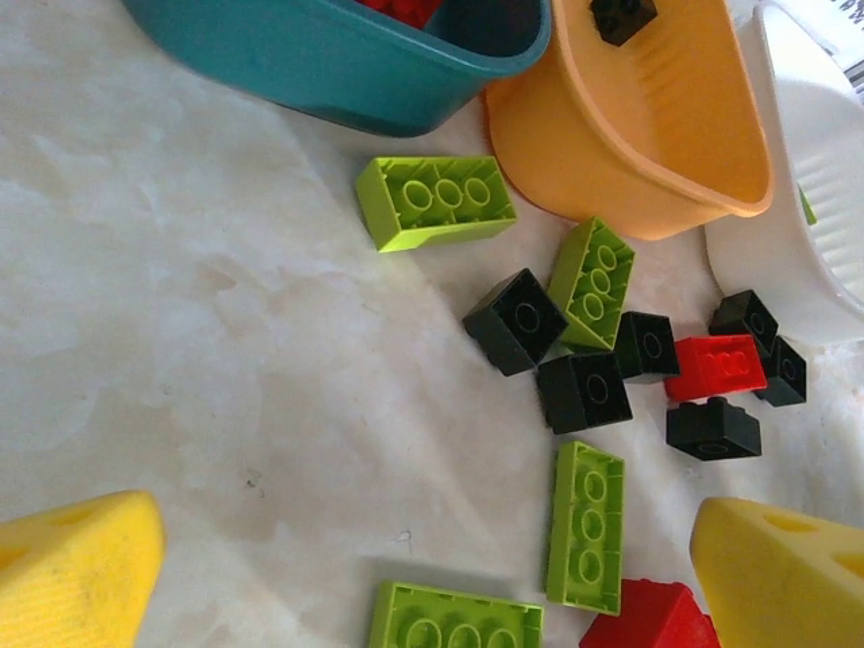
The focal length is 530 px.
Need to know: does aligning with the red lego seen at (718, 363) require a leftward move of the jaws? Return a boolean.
false
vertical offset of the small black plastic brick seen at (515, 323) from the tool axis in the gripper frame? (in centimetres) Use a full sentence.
In the gripper frame, the vertical correction needed to align with the small black plastic brick seen at (515, 323) is 2cm down.
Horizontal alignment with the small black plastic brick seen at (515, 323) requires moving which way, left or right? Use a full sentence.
With the gripper as reference, the small black plastic brick seen at (515, 323) sits to the right.
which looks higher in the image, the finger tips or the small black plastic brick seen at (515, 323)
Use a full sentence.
In the image, the small black plastic brick seen at (515, 323) appears higher than the finger tips.
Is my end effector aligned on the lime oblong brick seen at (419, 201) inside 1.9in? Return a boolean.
true
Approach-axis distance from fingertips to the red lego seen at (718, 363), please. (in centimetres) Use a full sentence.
Measured along the approach axis, the fingertips are short of the red lego seen at (718, 363) by 18cm.
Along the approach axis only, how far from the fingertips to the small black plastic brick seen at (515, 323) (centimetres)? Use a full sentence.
Projected onto the approach axis, the distance from the fingertips to the small black plastic brick seen at (515, 323) comes to 13cm.
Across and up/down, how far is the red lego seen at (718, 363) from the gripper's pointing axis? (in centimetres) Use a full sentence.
Aligning the claw with the red lego seen at (718, 363) in the gripper's frame takes 16cm right and 7cm down.
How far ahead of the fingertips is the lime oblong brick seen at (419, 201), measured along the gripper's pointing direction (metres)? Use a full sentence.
Moving straight along its axis, the tool tip reaches the level of the lime oblong brick seen at (419, 201) after 0.15m.
